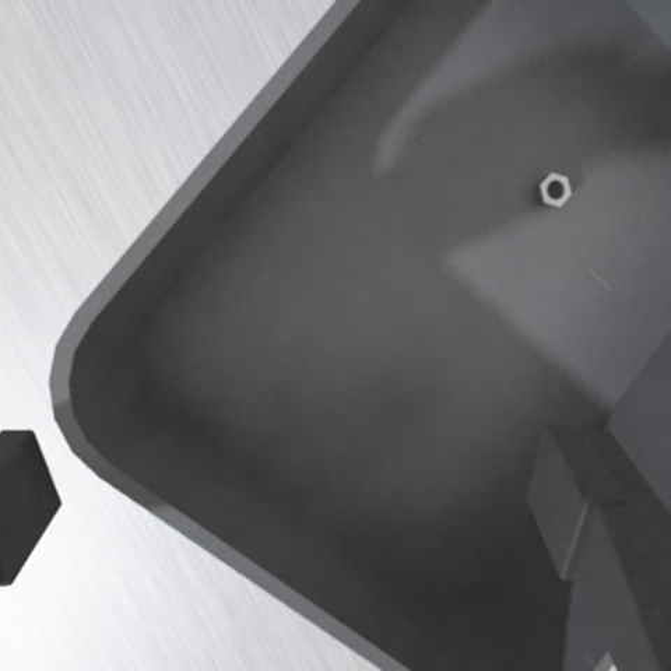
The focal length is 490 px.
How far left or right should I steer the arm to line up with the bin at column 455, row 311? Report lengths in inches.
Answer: 1.9 inches right
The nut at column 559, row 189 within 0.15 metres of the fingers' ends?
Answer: yes
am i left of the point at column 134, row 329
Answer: no
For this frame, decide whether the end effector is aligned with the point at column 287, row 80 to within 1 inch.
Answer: no
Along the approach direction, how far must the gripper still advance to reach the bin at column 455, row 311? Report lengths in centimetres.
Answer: 6.4 centimetres
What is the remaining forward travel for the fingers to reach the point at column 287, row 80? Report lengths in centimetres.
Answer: 3.1 centimetres
